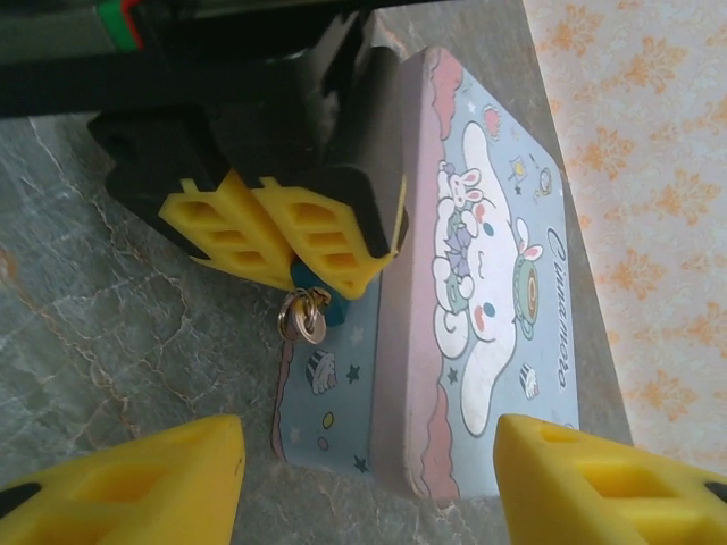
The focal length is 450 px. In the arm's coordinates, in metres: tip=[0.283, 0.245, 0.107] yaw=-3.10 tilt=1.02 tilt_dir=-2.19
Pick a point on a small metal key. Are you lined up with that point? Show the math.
Small metal key: pixel (301, 320)
Spot straight below the gripper: (182, 419)
Offset right in the image ≈ 0.008 m
Offset up in the image ≈ 0.030 m
Image right, in the arm's axes = (cos(yaw), sin(yaw)) = (cos(-3.10), sin(-3.10)) = (-0.999, -0.042)
Image up, in the arm's axes = (-sin(yaw), cos(yaw)) = (0.042, -0.999)
Move = offset right × image right + offset up × image up = 0.008 × (-0.999, -0.042) + 0.030 × (0.042, -0.999) = (-0.007, -0.030) m
Target = tip + move = (0.283, 0.245) + (-0.007, -0.030) = (0.276, 0.215) m
Length of the move = √((-0.007)² + (-0.030)²) = 0.031 m
Lined up (within 0.02 m)? 0.031 ≥ 0.02, so no
